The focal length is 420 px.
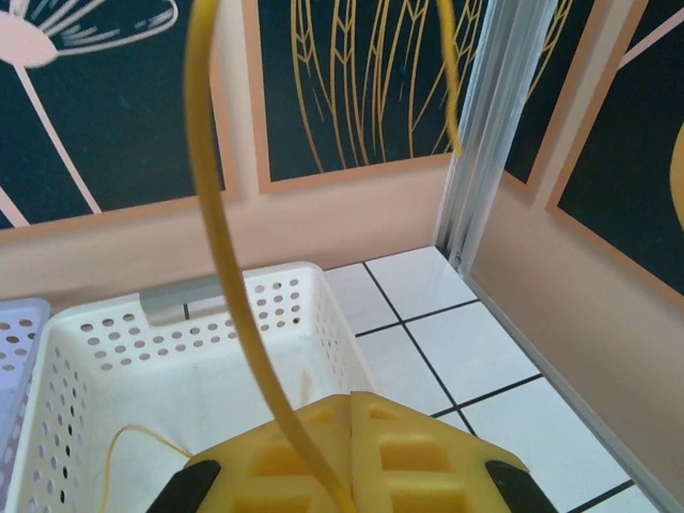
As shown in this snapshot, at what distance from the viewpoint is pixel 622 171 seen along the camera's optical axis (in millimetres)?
340

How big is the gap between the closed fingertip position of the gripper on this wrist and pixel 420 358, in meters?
0.314

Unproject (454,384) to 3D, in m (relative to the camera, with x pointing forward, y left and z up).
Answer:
(0.374, -0.100, -0.110)

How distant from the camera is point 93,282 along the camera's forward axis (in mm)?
390

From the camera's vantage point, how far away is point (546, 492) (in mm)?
309

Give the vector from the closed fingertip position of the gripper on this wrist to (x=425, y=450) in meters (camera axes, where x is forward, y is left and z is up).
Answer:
(-0.023, -0.012, 0.003)

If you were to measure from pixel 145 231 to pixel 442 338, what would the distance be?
297 millimetres

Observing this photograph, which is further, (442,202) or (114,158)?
(442,202)

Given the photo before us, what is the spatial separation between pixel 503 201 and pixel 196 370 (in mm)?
361

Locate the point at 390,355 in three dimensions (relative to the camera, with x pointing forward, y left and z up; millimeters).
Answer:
(395, -46, -88)

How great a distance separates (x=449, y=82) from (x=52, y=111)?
0.338 meters

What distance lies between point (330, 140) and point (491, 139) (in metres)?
0.173

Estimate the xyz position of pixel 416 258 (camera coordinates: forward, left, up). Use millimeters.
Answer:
(502, -89, 3)

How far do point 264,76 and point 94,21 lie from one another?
11.9 cm

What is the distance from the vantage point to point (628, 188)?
13.27 inches

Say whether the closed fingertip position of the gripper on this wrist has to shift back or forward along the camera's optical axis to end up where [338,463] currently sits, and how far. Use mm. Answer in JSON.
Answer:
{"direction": "back", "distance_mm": 30}

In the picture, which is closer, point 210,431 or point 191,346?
point 210,431

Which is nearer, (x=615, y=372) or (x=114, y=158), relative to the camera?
(x=114, y=158)

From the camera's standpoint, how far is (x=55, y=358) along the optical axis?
0.961 ft

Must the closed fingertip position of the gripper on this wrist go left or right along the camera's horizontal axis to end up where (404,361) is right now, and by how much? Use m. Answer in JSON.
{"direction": "right", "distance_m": 0.056}

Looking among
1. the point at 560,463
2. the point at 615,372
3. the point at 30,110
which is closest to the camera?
the point at 30,110

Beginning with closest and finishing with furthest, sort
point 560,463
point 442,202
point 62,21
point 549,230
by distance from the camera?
1. point 62,21
2. point 560,463
3. point 549,230
4. point 442,202

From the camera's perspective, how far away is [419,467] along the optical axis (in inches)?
2.79

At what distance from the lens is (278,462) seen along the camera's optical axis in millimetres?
72

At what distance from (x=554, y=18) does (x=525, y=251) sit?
8.65 inches

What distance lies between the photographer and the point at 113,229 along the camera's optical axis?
0.369m

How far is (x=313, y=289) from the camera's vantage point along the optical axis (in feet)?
1.202
